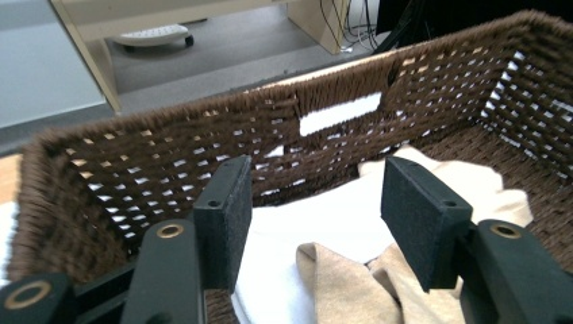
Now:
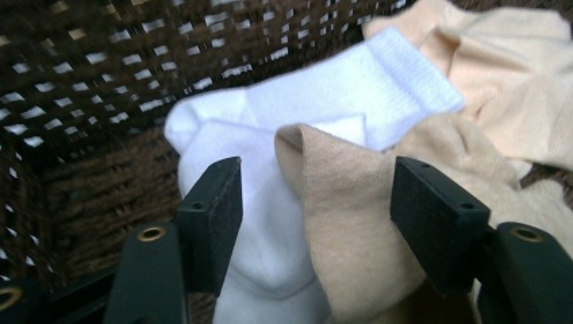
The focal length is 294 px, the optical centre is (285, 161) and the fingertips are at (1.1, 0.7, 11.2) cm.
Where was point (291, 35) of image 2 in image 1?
[308, 172]
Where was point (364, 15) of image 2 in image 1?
[359, 158]
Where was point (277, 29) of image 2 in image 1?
[300, 170]
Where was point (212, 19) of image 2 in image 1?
[261, 166]
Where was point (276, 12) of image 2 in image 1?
[300, 162]
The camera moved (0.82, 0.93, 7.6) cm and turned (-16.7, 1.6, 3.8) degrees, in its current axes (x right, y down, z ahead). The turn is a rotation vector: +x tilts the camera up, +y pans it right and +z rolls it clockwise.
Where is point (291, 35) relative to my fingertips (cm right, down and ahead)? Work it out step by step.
Same point in image 1: (308, 172)
Lens distortion: small
With the camera's turn undone = (308, 172) rotated by (16.7, -1.6, -3.8) degrees = (298, 83)
Parallax in y = 83 - 35 = 48 px
Pixels from centre = 83 - 161 = -78 px
Depth = (focal length * move down - pixels from centre * move ahead) / parallax = (294 * 0.93 - (-78) * 7.6) / 48 = (273.42 - (-592.8)) / 48 = 866.22 / 48 = 18.0 cm
Right of the camera = (x - centre x) * depth / focal length = (291 - 285) * 18.0 / 294 = 0.4 cm
Down from the camera = (y - centre y) * depth / focal length = (35 - 161) * 18.0 / 294 = -7.7 cm
Offset = (right, down, depth) - fingertips = (0.4, -7.7, 18.0) - (1.1, 0.7, 11.2) = (-0.7, -8.4, 6.8) cm
Between the fingers? no
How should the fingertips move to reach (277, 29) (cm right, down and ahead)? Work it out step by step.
Same point in image 1: (300, 170)
Lens distortion: small
With the camera's turn undone = (300, 170) rotated by (16.7, -1.6, -3.8) degrees = (290, 82)
Parallax in y = 82 - 29 = 53 px
Pixels from centre = 82 - 161 = -79 px
Depth = (focal length * move down - pixels from centre * move ahead) / parallax = (294 * 0.93 - (-79) * 7.6) / 53 = (273.42 - (-600.4)) / 53 = 873.82 / 53 = 16.5 cm
Right of the camera = (x - centre x) * depth / focal length = (277 - 285) * 16.5 / 294 = -0.4 cm
Down from the camera = (y - centre y) * depth / focal length = (29 - 161) * 16.5 / 294 = -7.4 cm
Offset = (right, down, depth) - fingertips = (-0.4, -7.4, 16.5) - (1.1, 0.7, 11.2) = (-1.5, -8.1, 5.3) cm
Between the fingers? no
